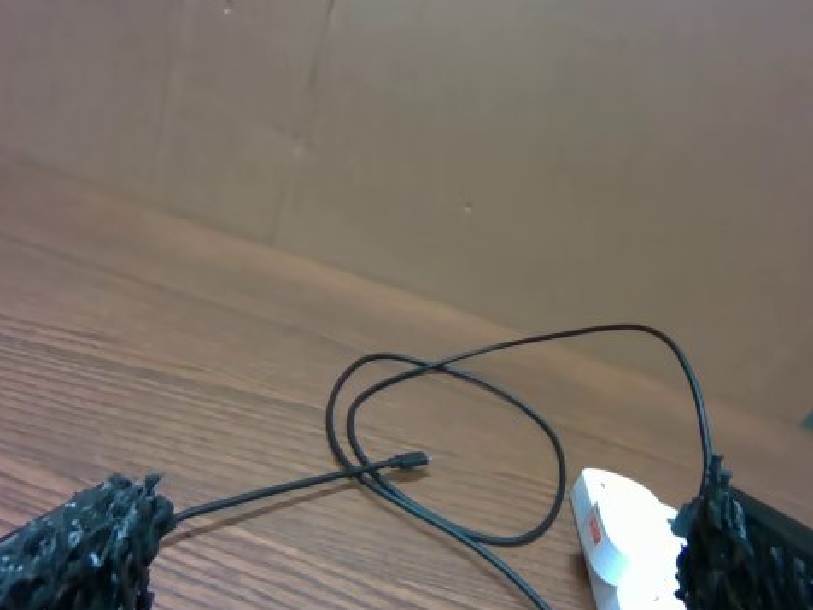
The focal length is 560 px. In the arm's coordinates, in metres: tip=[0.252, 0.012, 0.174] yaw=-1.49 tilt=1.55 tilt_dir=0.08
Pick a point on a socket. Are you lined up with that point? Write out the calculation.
Socket: pixel (624, 535)
Spot straight below the gripper: below the picture
Error right in the picture ≈ 0.163 m
Error up in the picture ≈ 0.157 m
Picture right, in the arm's axes = (cos(yaw), sin(yaw)) = (cos(-1.49), sin(-1.49)) = (0.081, -0.997)
Picture up, in the arm's axes = (-sin(yaw), cos(yaw)) = (0.997, 0.081)
Move = error right × picture right + error up × picture up = 0.163 × (0.081, -0.997) + 0.157 × (0.997, 0.081) = (0.170, -0.150) m
Target = tip + move = (0.252, 0.012) + (0.170, -0.150) = (0.422, -0.138) m
Distance to move = √(0.170² + (-0.150)²) = 0.227 m
Lined up (within 0.02 m)? 0.227 ≥ 0.02, so no
